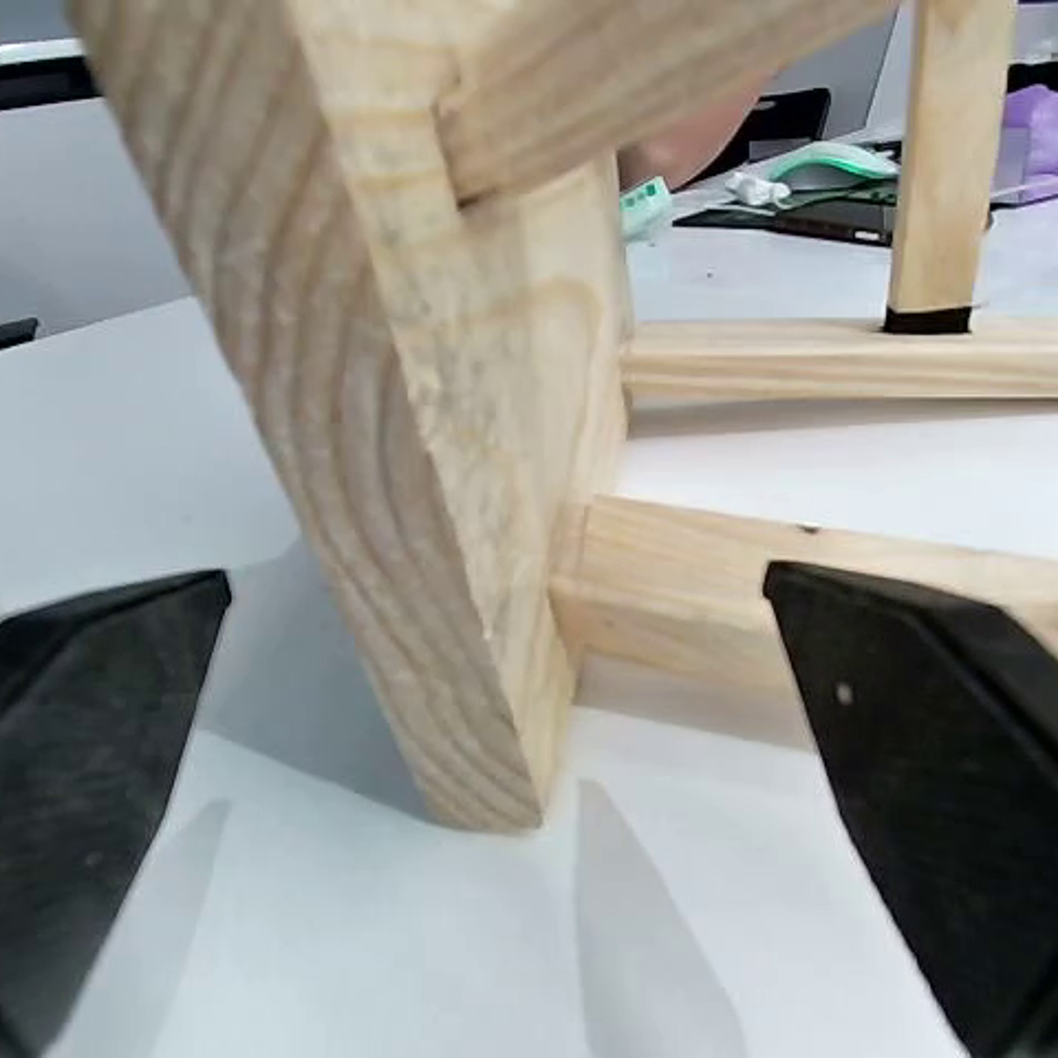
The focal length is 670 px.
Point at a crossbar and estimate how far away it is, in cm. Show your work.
Position in the image: (948, 155)
Edges: (901, 161), (996, 170)
Size in pixels = sqrt((996 - 901)**2 + (170 - 161)**2) = 95 px
True size ~ 2.9 cm
Distance = focal length * true size / size in pixels = 670 * 2.9 / 95 = 20.5 cm
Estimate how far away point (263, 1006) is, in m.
0.116
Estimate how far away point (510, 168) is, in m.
0.089
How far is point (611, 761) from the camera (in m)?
0.146
